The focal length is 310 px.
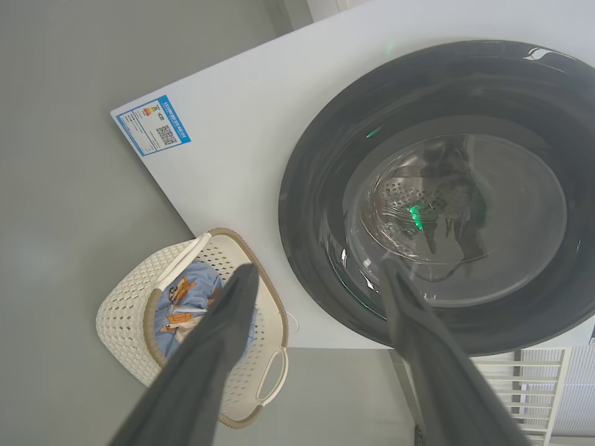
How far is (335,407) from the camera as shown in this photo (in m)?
1.057

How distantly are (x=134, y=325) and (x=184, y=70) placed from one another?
1.645ft

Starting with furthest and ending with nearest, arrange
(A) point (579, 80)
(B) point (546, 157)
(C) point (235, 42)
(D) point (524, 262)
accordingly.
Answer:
(C) point (235, 42)
(D) point (524, 262)
(B) point (546, 157)
(A) point (579, 80)

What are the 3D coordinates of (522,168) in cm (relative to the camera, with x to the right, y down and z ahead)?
(28.1, -6.8, 35.0)

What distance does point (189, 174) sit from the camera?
486 mm

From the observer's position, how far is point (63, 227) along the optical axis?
413mm

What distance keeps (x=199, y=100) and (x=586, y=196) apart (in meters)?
0.495

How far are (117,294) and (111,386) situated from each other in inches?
5.16

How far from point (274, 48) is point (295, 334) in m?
0.564

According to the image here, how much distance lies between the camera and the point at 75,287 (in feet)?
1.370

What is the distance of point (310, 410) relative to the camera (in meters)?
0.911

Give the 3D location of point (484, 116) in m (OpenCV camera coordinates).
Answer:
(0.207, -0.118, 0.313)

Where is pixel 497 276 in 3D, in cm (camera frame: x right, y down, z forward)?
(31.4, 8.5, 44.9)

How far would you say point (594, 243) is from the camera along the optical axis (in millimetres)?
337

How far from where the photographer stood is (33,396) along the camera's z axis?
14.19 inches

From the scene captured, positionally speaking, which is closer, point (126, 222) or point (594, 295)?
point (594, 295)

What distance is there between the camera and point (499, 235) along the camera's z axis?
1.391 ft

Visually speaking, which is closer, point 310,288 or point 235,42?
point 310,288

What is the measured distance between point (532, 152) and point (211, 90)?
40.0 centimetres

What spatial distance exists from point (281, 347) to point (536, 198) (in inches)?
18.88

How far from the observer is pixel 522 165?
0.346 m

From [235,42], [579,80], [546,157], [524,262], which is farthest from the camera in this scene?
[235,42]

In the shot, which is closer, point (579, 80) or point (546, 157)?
point (579, 80)
